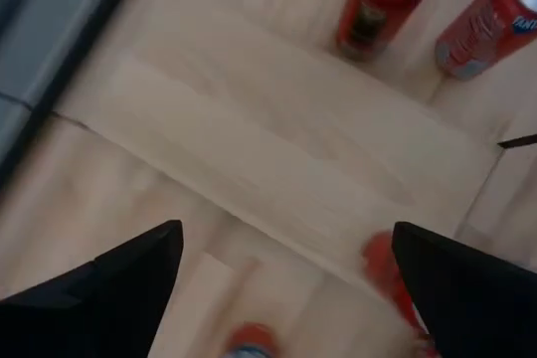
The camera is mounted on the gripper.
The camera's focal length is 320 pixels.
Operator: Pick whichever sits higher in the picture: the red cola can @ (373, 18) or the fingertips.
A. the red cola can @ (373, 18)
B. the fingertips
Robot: A
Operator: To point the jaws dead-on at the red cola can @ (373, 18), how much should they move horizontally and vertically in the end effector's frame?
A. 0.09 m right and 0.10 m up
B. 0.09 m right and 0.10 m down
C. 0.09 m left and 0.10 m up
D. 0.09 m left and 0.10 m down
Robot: A
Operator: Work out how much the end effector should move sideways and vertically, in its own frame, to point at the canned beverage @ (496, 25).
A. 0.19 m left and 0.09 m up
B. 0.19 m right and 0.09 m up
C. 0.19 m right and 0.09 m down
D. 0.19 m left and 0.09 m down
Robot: B
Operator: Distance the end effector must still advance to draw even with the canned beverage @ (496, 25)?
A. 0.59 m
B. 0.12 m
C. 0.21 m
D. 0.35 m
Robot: C
